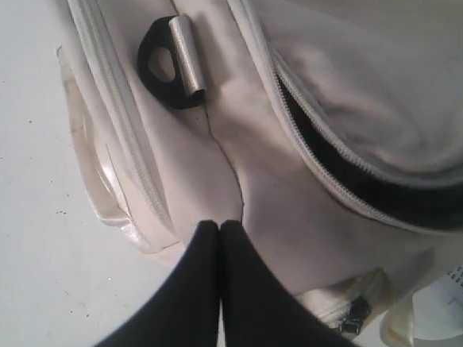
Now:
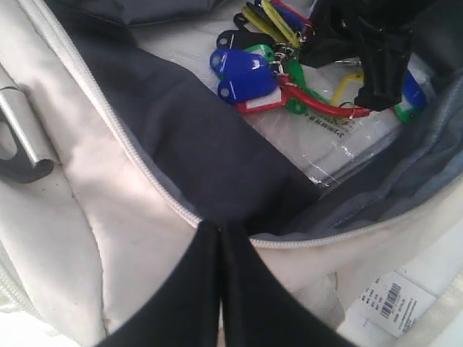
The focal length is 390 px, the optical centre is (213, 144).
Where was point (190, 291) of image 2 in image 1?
on the gripper
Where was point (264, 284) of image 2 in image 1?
on the gripper
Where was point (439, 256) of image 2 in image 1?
out of view
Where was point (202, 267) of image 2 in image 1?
on the gripper
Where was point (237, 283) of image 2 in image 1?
on the gripper
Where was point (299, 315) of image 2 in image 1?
on the gripper
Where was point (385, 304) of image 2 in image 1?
out of view
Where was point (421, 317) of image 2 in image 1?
out of view
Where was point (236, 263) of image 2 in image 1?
on the gripper
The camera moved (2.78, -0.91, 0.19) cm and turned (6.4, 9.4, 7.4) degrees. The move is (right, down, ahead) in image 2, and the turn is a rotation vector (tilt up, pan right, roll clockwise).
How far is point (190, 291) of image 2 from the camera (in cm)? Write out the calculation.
Match in image 1: it moves with the camera, so can't triangulate
Estimated depth ≈ 7.8 cm
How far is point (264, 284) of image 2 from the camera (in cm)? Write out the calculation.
Match in image 1: it moves with the camera, so can't triangulate
Estimated depth ≈ 8.1 cm
